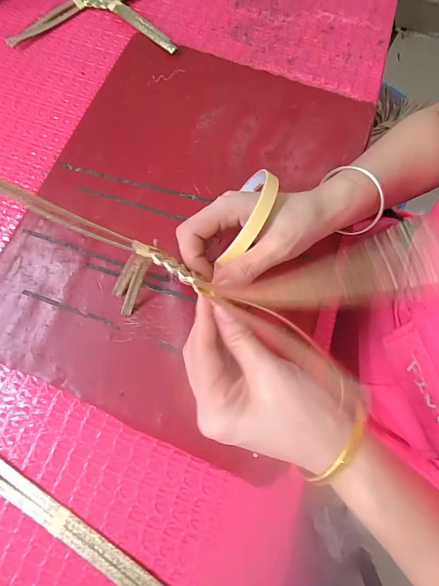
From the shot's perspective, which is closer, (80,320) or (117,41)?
(80,320)

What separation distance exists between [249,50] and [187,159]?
187mm

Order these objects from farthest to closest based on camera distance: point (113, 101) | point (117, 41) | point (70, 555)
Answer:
point (117, 41), point (113, 101), point (70, 555)

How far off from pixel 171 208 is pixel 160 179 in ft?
0.119

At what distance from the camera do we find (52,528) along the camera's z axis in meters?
0.286

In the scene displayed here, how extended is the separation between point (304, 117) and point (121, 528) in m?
0.439

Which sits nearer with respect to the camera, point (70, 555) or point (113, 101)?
point (70, 555)

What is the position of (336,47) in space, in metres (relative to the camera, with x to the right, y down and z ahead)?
(0.152, -0.323, 0.371)

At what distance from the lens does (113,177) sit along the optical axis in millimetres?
318

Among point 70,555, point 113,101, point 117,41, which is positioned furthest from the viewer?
point 117,41

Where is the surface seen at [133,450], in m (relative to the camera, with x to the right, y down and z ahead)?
(-0.076, 0.135, 0.296)

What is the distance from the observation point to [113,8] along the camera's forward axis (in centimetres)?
36.7

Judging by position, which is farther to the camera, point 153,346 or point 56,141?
point 56,141

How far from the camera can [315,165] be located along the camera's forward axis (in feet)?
1.134

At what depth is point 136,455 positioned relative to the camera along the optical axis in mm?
296

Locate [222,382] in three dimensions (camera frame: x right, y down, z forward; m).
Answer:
(0.002, 0.047, 0.181)

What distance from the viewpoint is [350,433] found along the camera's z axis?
17.4cm

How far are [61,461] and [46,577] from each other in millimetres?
81

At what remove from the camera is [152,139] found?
326 millimetres

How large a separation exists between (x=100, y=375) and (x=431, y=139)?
0.362m

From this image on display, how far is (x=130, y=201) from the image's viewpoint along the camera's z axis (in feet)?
1.026

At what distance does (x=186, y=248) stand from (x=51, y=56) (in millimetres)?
378

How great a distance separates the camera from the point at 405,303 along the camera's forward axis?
10.60 inches
